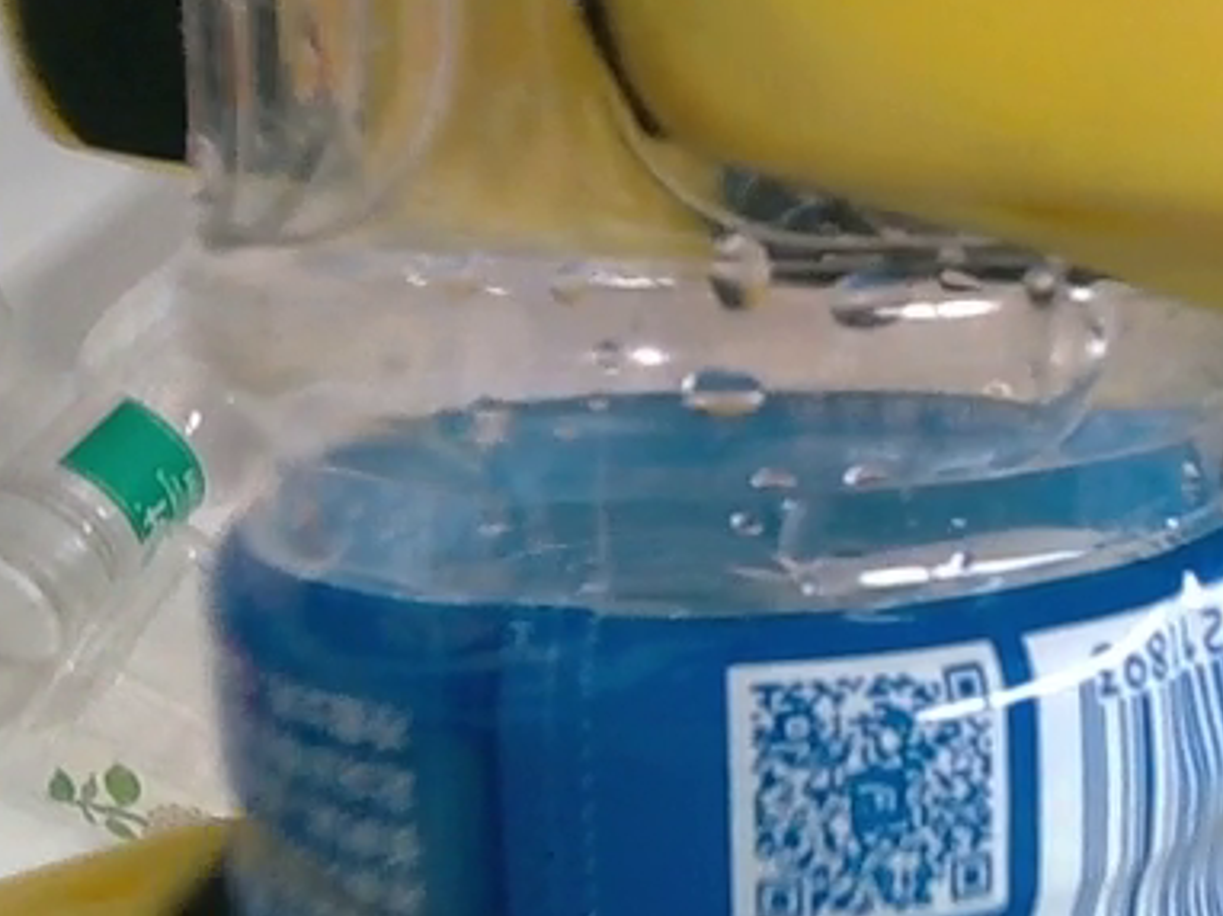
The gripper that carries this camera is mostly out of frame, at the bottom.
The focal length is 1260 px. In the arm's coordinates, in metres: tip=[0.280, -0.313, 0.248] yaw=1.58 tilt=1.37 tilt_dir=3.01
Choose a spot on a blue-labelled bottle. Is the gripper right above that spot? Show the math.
Blue-labelled bottle: pixel (657, 802)
Where the gripper would land: (743, 883)
Offset right in the picture ≈ -0.023 m
Offset up in the picture ≈ -0.017 m (as if seen from straight overhead; perspective puts the point's pixel above the landing spot)
Picture right, in the arm's axes = (cos(yaw), sin(yaw)) = (cos(1.58), sin(1.58)) = (-0.009, 1.000)
Picture up, in the arm's axes = (-sin(yaw), cos(yaw)) = (-1.000, -0.009)
Move = offset right × picture right + offset up × picture up = -0.023 × (-0.009, 1.000) + (-0.017) × (-1.000, -0.009) = (0.017, -0.023) m
Goal = tip + move = (0.280, -0.313) + (0.017, -0.023) = (0.297, -0.336) m
Distance to move = √(0.017² + (-0.023)²) = 0.029 m
Lined up (within 0.02 m)? 0.029 ≥ 0.02, so no
